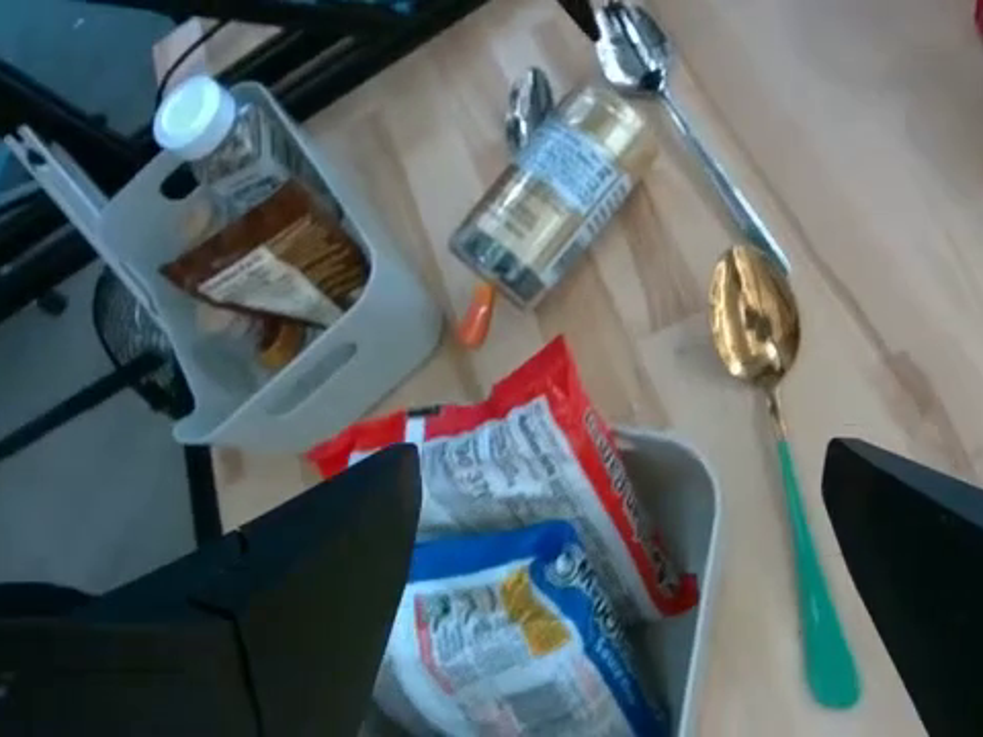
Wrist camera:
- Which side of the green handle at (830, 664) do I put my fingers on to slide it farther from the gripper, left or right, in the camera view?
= left
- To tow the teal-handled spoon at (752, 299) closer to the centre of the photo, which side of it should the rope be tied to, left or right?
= left
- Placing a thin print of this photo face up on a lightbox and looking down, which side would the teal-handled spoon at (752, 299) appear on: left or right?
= right
